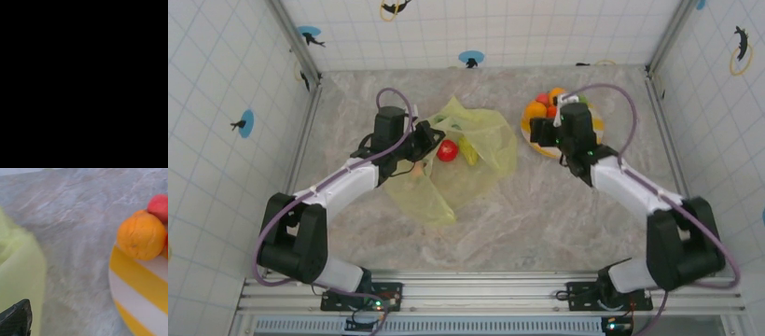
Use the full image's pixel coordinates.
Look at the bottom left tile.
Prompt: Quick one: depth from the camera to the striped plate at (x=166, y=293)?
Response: 23.5 cm

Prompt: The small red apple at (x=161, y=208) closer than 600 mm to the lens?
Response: yes

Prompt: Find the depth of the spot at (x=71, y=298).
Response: 28.2 cm

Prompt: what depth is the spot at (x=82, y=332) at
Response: 25.4 cm

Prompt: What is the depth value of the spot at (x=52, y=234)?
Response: 36.0 cm

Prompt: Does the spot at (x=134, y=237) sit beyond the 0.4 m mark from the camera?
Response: no

